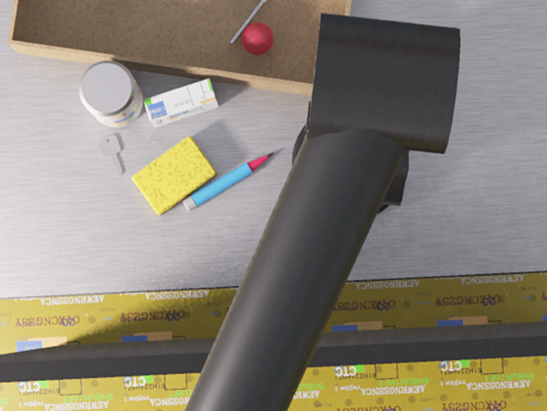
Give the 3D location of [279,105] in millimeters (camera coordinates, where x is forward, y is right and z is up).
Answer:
(2081, 8, 123)

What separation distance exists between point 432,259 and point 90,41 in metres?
0.502

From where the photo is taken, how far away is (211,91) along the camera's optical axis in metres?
2.011

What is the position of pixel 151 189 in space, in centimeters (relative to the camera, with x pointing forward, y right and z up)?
(204.9, -14.8, 1.9)

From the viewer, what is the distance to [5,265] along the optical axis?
207.0 cm

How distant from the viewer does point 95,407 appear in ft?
8.803

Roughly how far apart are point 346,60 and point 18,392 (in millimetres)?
1445

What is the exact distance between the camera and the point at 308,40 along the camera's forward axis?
208.3 centimetres

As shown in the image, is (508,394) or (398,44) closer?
(398,44)

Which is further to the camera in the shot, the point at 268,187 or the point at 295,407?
the point at 295,407

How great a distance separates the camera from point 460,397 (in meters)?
2.682

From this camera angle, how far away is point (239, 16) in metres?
2.085

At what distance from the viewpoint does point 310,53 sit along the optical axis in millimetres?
2082

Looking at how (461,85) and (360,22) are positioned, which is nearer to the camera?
(360,22)

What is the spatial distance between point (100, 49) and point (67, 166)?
0.494ft

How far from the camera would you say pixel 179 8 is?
2086mm

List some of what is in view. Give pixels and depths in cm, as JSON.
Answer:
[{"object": "key", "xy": [111, 150], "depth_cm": 207.5}, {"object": "box", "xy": [180, 103], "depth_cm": 201.1}]

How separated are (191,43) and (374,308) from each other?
2.482 feet
